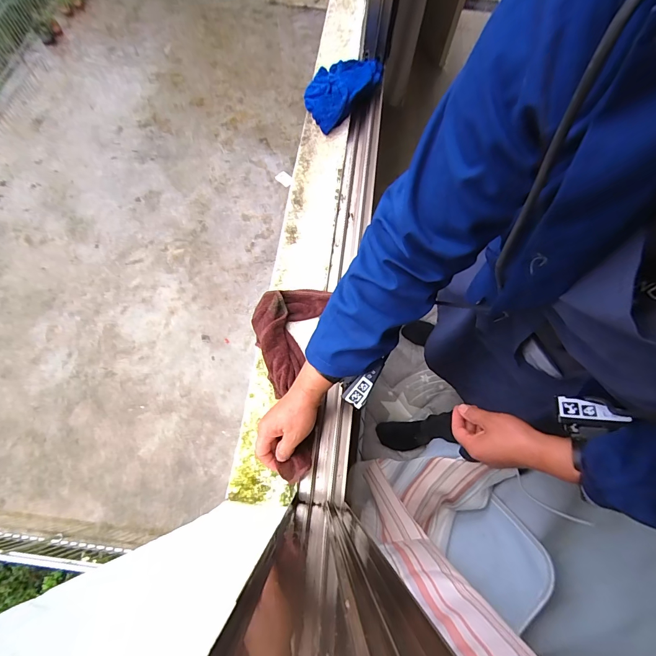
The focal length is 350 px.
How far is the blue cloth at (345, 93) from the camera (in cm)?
77.0
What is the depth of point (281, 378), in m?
0.51
